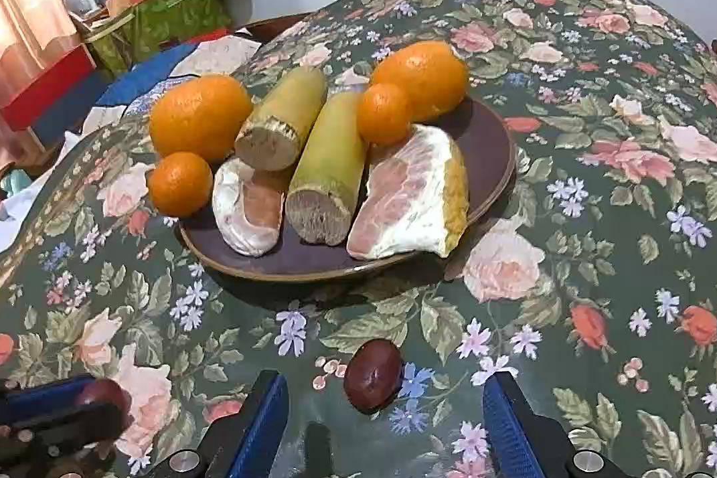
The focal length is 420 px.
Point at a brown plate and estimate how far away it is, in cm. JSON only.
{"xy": [479, 131], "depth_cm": 22.4}
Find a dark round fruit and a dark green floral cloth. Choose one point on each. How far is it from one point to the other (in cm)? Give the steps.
Dark round fruit: pixel (370, 381), depth ≈ 14.1 cm
Dark green floral cloth: pixel (649, 285), depth ≈ 16.0 cm
Gap in the image plane ≈ 12.9 cm
Depth gap = 16.0 - 14.1 = 1.9 cm
Total distance = sqrt(gap in the image plane^2 + depth gap^2) = sqrt(12.9^2 + 1.9^2) = 13.0 cm
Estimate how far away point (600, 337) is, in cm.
14.9
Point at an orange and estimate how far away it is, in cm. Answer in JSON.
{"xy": [181, 182], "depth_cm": 19.0}
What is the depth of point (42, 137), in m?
0.745
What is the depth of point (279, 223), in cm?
20.7
